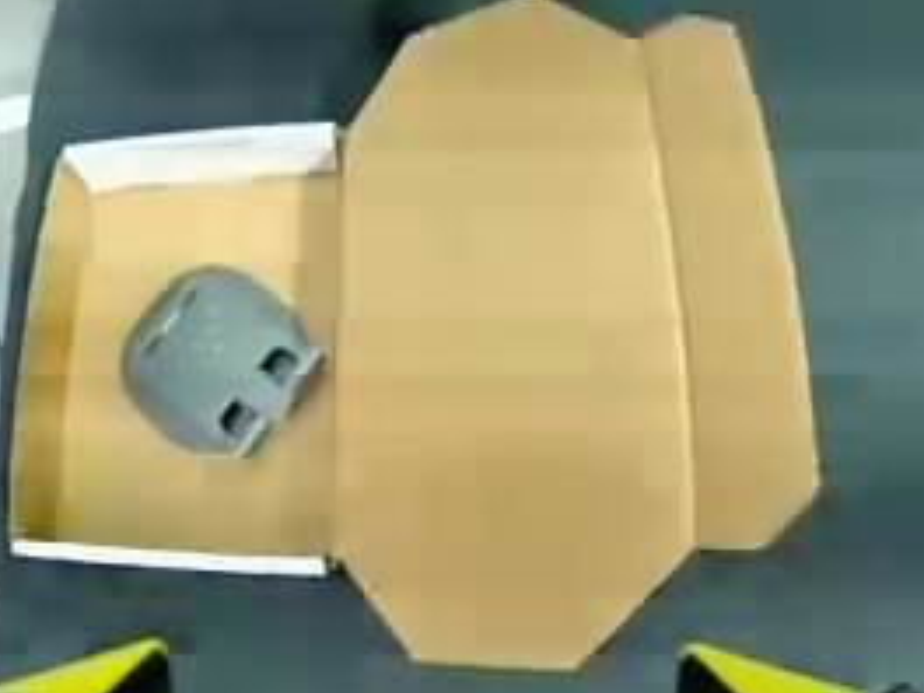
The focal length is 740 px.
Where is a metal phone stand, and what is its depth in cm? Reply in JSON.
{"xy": [218, 358], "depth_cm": 32.2}
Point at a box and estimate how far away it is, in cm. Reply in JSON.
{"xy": [89, 442], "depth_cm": 33.3}
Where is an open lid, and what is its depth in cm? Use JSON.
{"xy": [558, 323], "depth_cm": 25.0}
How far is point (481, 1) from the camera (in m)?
0.395
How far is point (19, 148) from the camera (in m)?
1.247
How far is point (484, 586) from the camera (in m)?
0.242
